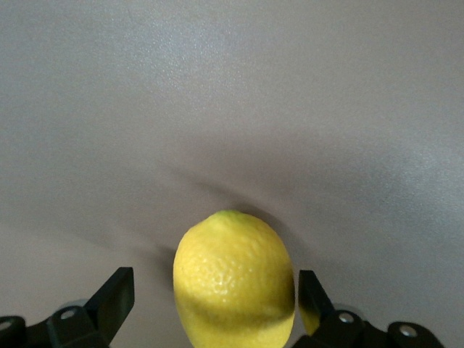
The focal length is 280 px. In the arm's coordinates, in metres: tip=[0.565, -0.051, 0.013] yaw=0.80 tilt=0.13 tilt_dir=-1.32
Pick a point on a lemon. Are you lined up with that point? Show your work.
Lemon: pixel (234, 288)
Going straight down, the gripper lands at: (216, 283)
Error right in the image ~ 0.014 m
Error up in the image ~ 0.022 m
Image right, in the arm's axes = (cos(yaw), sin(yaw)) = (cos(0.80), sin(0.80)) = (0.697, 0.717)
Image up, in the arm's axes = (-sin(yaw), cos(yaw)) = (-0.717, 0.697)
Move = error right * image right + error up * image up = 0.014 * (0.697, 0.717) + 0.022 * (-0.717, 0.697) = (-0.006, 0.025) m
Target = tip + move = (0.565, -0.051) + (-0.006, 0.025) = (0.559, -0.026) m
Distance to move = sqrt((-0.006)**2 + 0.025**2) = 0.026 m
Lined up (within 0.02 m)? 0.026 >= 0.02, so no
